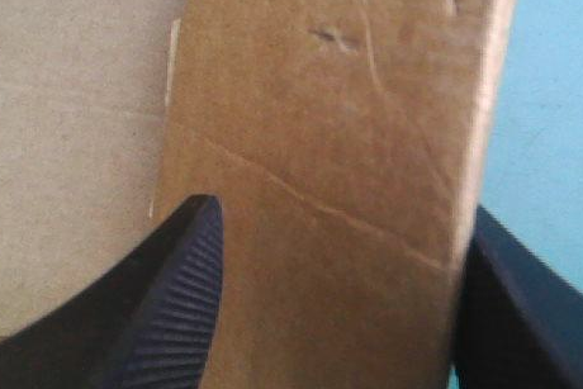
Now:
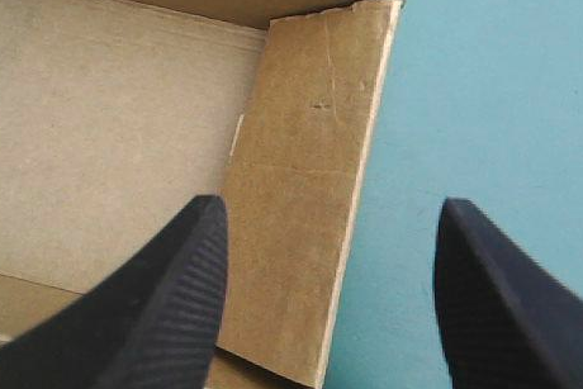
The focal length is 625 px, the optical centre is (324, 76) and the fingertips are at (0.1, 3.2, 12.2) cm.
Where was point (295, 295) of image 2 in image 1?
out of view
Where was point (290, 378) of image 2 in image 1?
out of view
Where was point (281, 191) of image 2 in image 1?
[265, 230]
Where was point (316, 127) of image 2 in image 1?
[327, 92]
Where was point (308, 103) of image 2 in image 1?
[304, 22]
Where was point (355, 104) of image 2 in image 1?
[430, 56]
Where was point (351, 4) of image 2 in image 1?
out of view
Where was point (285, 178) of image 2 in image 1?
[270, 198]
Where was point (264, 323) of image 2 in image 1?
out of view
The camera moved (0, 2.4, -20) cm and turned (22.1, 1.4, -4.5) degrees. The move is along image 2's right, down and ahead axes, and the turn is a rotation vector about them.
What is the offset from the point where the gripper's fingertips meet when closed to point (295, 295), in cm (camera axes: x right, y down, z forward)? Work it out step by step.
In image 1: out of view, so can't triangulate
Depth ≈ 28.5 cm
Right of the camera = (x - centre x) × depth / focal length = (295 - 324) × 28.5 / 625 = -1.3 cm
Down from the camera = (y - centre y) × depth / focal length = (295 - 76) × 28.5 / 625 = 10.0 cm
From the fingertips = (right, down, depth) - fingertips = (-1.3, 10.0, 28.5) - (0.1, 3.2, 12.2) = (-1.4, 6.8, 16.3) cm
Between the fingers? no
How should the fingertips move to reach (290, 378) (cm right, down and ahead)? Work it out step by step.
In image 1: out of view, so can't triangulate
Depth ≈ 27.0 cm
Right of the camera ≈ -1.4 cm
Down from the camera ≈ 12.9 cm
From the fingertips = (right, down, depth) - fingertips = (-1.4, 12.9, 27.0) - (0.1, 3.2, 12.2) = (-1.5, 9.7, 14.8) cm
Between the fingers? no
